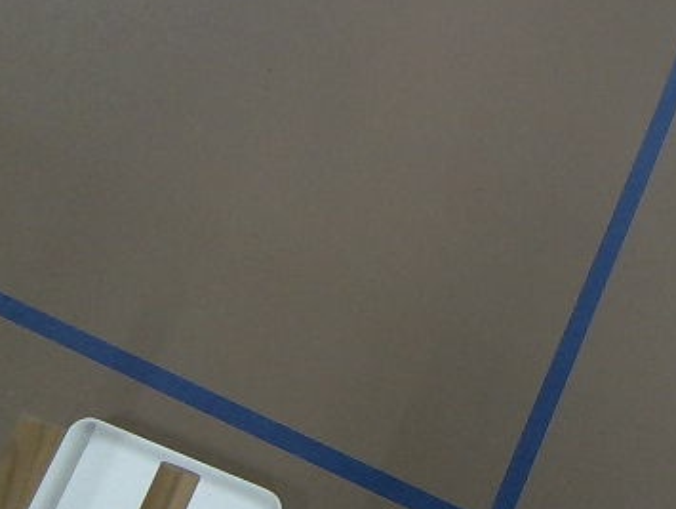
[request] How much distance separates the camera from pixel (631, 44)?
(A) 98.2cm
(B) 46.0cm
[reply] (B)
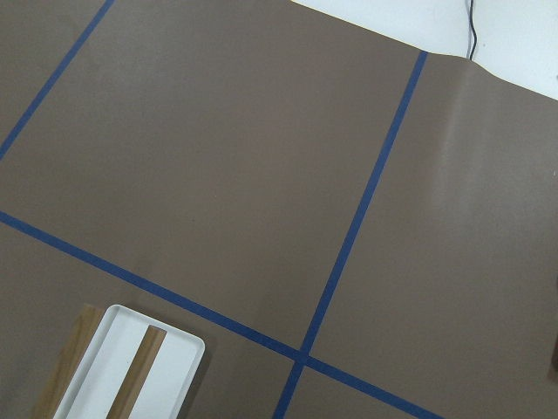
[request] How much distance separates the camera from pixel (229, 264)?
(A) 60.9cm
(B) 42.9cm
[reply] (B)
